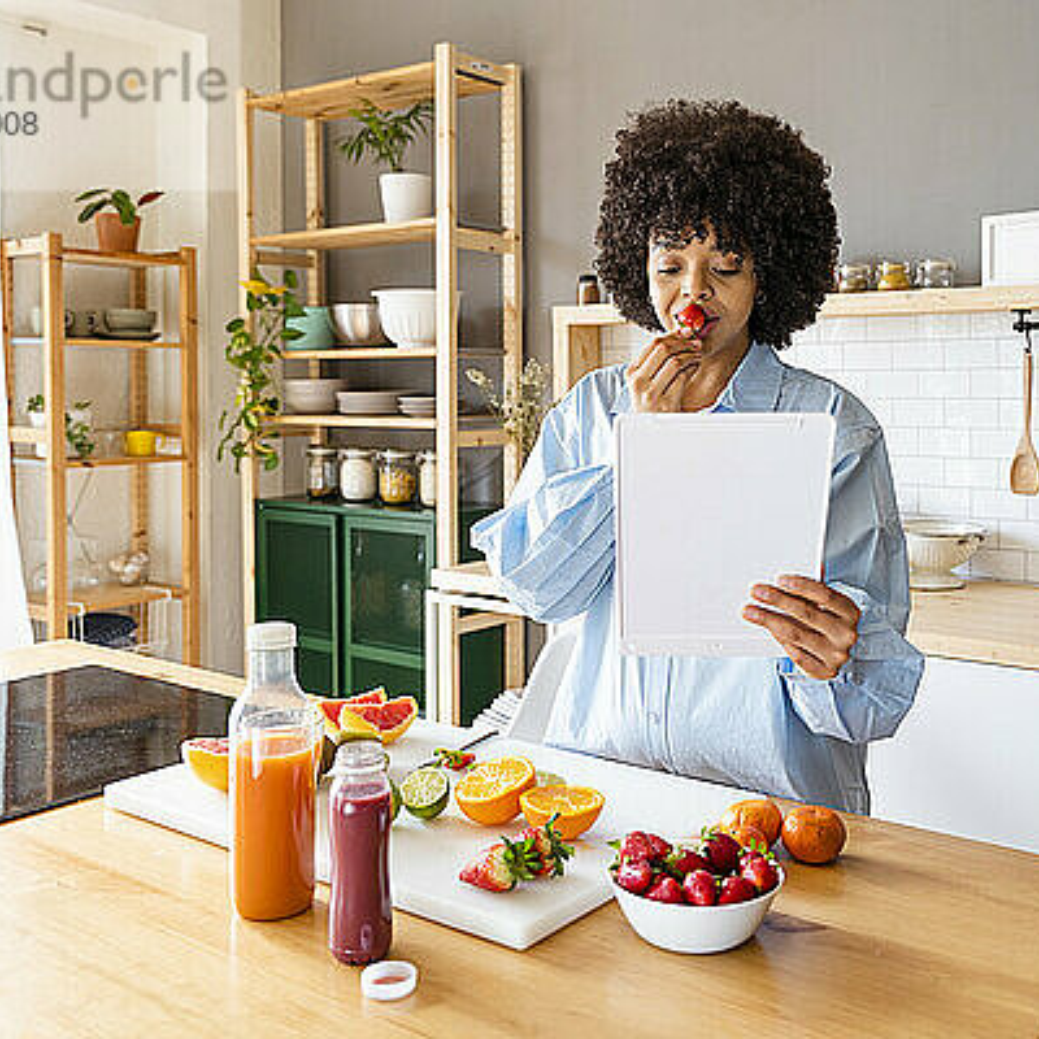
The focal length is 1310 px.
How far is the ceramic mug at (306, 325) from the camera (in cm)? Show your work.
Edge pixels: (284, 335), (335, 335)
Physical size ≈ 17.3 cm
Size in the image = 335 - 284 = 51 px
Distance from the camera = focal length × physical size / size in the image = 1310 × 17.3 / 51 = 444.4 cm
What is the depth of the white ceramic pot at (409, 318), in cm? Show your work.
Edge pixels: (376, 314), (438, 314)
Physical size ≈ 19.7 cm
Size in the image = 438 - 376 = 62 px
Distance from the camera = focal length × physical size / size in the image = 1310 × 19.7 / 62 = 416.2 cm
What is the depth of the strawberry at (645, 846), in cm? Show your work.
Edge pixels: (617, 846), (673, 846)
Physical size ≈ 5.5 cm
Size in the image = 673 - 617 = 56 px
Distance from the camera = focal length × physical size / size in the image = 1310 × 5.5 / 56 = 128.7 cm
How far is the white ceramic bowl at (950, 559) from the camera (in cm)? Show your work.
Edge pixels: (904, 537), (987, 537)
Physical size ≈ 20.4 cm
Size in the image = 987 - 904 = 83 px
Distance from the camera = focal length × physical size / size in the image = 1310 × 20.4 / 83 = 322.0 cm
